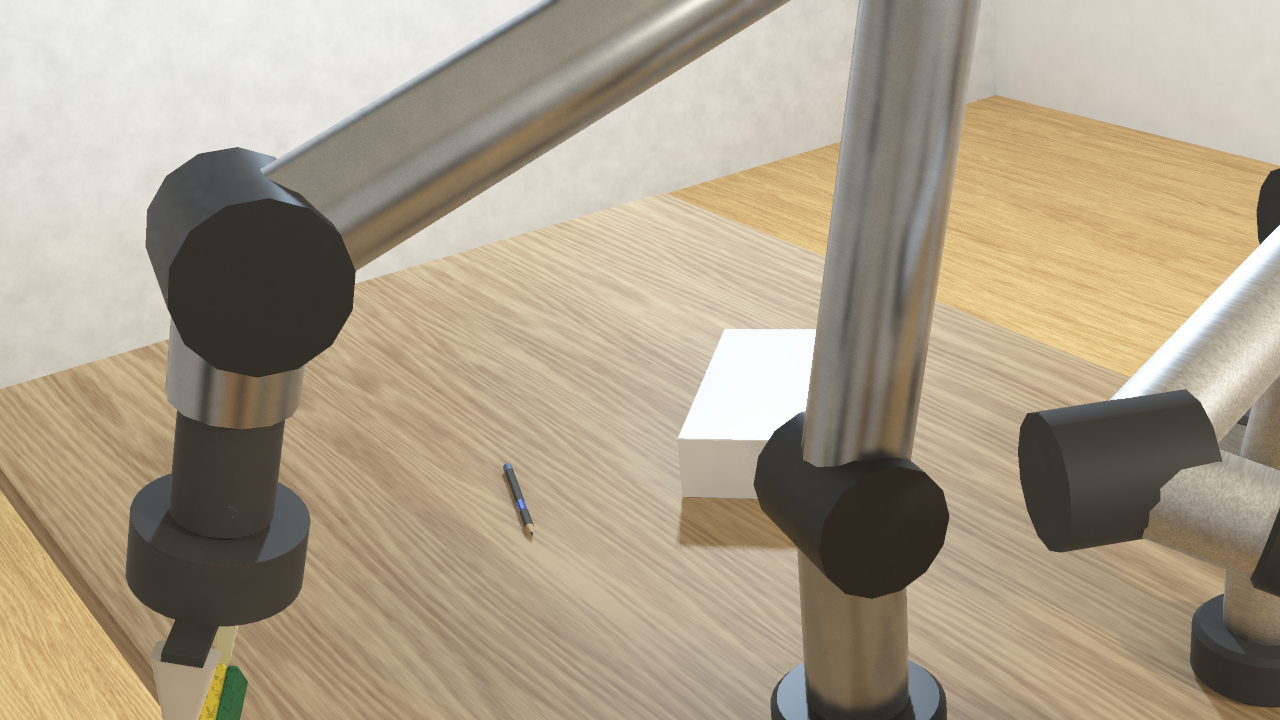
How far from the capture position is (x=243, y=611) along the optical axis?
0.817m

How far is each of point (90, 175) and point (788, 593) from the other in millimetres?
3103

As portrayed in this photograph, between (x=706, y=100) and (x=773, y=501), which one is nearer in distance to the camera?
(x=773, y=501)

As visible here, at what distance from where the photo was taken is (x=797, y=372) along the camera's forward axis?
1.428 m

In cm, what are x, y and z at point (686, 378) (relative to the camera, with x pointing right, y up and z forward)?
(4.2, -1.7, 156.0)

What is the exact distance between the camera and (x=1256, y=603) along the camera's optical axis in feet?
3.426

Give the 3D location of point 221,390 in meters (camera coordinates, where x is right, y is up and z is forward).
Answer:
(-0.185, -0.014, 0.772)

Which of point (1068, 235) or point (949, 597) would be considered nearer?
point (949, 597)

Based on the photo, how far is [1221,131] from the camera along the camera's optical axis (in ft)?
15.621

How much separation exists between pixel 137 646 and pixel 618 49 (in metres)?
0.655

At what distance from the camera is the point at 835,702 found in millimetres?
1014

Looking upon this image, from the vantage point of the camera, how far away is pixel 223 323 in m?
0.738

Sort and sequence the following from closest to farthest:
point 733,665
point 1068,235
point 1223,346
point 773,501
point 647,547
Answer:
point 1223,346 < point 773,501 < point 733,665 < point 647,547 < point 1068,235

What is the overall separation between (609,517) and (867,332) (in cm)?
46.1

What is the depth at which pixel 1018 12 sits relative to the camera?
17.302 ft

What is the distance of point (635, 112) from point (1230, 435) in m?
3.645

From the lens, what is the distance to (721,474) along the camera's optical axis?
4.405ft

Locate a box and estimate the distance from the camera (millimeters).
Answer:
(742, 408), 1376 millimeters
